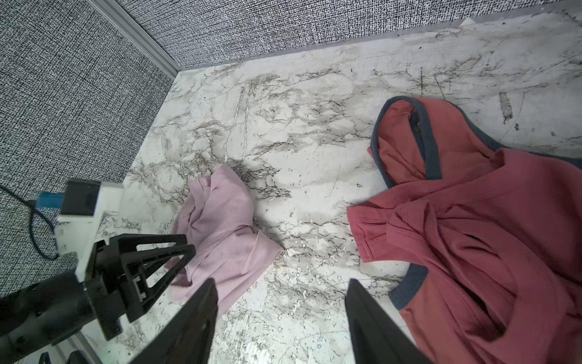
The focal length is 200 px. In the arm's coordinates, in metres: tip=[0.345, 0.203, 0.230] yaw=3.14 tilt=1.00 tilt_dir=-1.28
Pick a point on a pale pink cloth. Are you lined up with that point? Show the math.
Pale pink cloth: at (235, 253)
Spot straight below the gripper: (348, 286)
Offset right in the picture ≈ -0.148 m
Offset up in the picture ≈ 0.042 m
Picture right, in the arm's axes = (cos(yaw), sin(yaw)) = (cos(3.14), sin(3.14)) = (-1.000, 0.002)
Picture up, in the arm's axes = (-sin(yaw), cos(yaw)) = (-0.002, -1.000)
Move = offset right × picture right + offset up × picture up = -0.148 × (-1.000, 0.002) + 0.042 × (-0.002, -1.000) = (0.148, -0.042) m
Goal = tip + move = (0.345, 0.203) + (0.148, -0.042) = (0.493, 0.161) m
Length of the move = √(0.148² + (-0.042)²) = 0.154 m
Lined up (within 0.02 m)? 0.154 ≥ 0.02, so no
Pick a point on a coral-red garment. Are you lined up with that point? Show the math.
Coral-red garment: at (490, 226)
Spot straight below the gripper: (348, 286)
Offset right in the picture ≈ 0.141 m
Offset up in the picture ≈ 0.044 m
Picture right, in the arm's axes = (cos(yaw), sin(yaw)) = (cos(3.14), sin(3.14)) = (-1.000, 0.002)
Picture up, in the arm's axes = (-sin(yaw), cos(yaw)) = (-0.002, -1.000)
Move = offset right × picture right + offset up × picture up = 0.141 × (-1.000, 0.002) + 0.044 × (-0.002, -1.000) = (-0.141, -0.044) m
Goal = tip + move = (0.345, 0.203) + (-0.141, -0.044) = (0.204, 0.159) m
Length of the move = √((-0.141)² + (-0.044)²) = 0.148 m
Lined up (within 0.02 m)? 0.148 ≥ 0.02, so no
